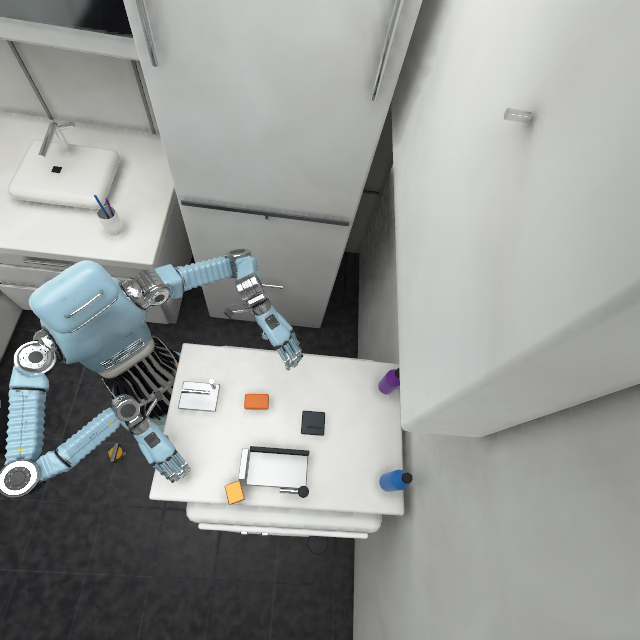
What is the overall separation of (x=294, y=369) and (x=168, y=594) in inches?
53.17

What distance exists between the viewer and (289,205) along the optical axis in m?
1.58

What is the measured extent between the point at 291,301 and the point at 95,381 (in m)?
1.21

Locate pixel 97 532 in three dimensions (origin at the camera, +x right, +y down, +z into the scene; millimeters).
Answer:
(-1101, 1052, 1997)

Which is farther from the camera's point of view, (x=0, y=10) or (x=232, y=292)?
(x=232, y=292)

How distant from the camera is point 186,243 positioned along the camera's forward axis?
2542 millimetres

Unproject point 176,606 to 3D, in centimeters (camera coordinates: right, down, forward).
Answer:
(-68.0, 135.8, 191.2)

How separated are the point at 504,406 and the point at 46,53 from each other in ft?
7.31

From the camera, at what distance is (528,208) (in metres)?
0.51

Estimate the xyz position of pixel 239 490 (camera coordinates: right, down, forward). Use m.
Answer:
(-0.255, 0.540, 1.277)

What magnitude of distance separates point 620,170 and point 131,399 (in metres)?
1.20

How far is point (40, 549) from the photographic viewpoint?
6.361 feet

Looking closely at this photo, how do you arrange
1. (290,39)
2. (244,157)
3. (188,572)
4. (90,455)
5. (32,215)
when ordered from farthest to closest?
(90,455) > (188,572) > (32,215) > (244,157) > (290,39)

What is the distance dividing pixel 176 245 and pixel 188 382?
3.800ft

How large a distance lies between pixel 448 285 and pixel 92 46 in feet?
5.57

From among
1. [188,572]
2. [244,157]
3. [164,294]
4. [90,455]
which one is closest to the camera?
[164,294]

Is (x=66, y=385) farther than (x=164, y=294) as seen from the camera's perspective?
Yes

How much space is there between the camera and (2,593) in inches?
72.88

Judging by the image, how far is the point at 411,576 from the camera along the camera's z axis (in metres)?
1.30

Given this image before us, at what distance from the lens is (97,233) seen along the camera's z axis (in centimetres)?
177.7

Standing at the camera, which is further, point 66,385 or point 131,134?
point 66,385

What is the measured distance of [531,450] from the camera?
76.8 centimetres

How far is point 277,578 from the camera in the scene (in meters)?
2.01
